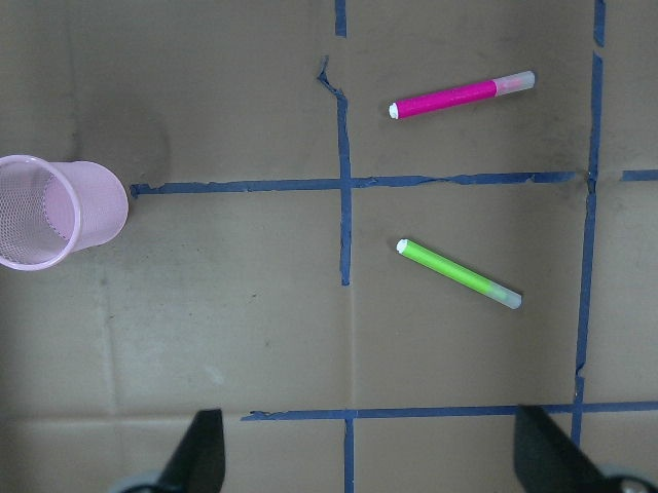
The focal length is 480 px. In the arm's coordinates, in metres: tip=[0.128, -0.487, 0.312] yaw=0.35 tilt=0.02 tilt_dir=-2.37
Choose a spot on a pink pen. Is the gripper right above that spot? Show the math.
Pink pen: at (442, 100)
Where the gripper would land: (348, 274)
Offset right in the image ~ 0.088 m
Offset up in the image ~ 0.164 m
Image right, in the arm's axes = (cos(yaw), sin(yaw)) = (cos(0.35), sin(0.35)) = (0.939, 0.343)
Image up, in the arm's axes = (-sin(yaw), cos(yaw)) = (-0.343, 0.939)
Move = offset right * image right + offset up * image up = 0.088 * (0.939, 0.343) + 0.164 * (-0.343, 0.939) = (0.026, 0.184) m
Target = tip + move = (0.128, -0.487) + (0.026, 0.184) = (0.154, -0.303) m
Length of the move = sqrt(0.026**2 + 0.184**2) = 0.186 m
Lined up (within 0.02 m)? 0.186 >= 0.02, so no
